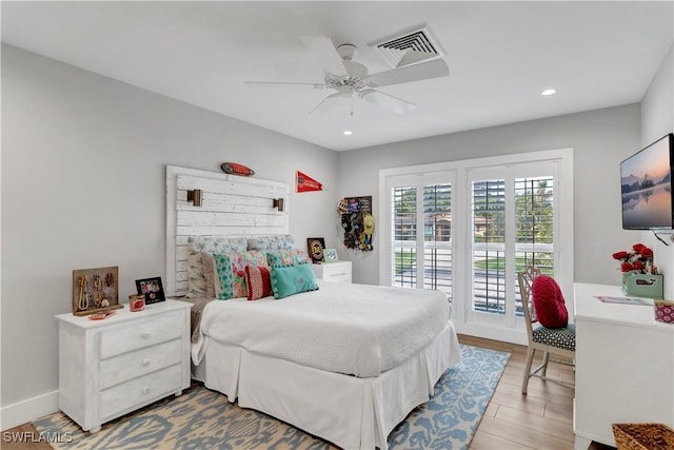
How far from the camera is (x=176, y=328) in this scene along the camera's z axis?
2730 mm

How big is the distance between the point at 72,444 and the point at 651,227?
4021 mm

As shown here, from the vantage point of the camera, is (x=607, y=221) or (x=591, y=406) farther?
(x=607, y=221)

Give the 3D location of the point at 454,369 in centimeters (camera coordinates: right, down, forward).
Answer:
(112, 138, 326)

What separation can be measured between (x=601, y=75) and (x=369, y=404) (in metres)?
3.09

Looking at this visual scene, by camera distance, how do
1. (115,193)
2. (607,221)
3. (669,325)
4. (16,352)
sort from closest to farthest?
(669,325)
(16,352)
(115,193)
(607,221)

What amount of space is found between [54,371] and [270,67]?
277 centimetres

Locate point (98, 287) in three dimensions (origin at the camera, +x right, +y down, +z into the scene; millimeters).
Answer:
(-1808, 471, 2584)

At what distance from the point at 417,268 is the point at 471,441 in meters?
2.64

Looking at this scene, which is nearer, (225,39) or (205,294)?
(225,39)

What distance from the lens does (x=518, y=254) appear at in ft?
13.1

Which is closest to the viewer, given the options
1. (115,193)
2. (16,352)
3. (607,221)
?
(16,352)

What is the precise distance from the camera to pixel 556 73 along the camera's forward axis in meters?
2.71

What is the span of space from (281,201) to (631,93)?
3726mm

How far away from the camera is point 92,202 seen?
2699 mm

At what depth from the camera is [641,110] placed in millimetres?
3283

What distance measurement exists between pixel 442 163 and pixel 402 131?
69 centimetres

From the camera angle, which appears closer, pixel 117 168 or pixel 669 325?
pixel 669 325

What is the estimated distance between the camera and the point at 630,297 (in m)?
2.56

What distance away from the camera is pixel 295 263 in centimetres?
347

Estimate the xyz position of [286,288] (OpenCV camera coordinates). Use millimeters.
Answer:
(-447, 565, 3049)

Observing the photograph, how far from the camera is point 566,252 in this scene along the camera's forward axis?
3.70 metres

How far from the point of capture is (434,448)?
2.12 metres
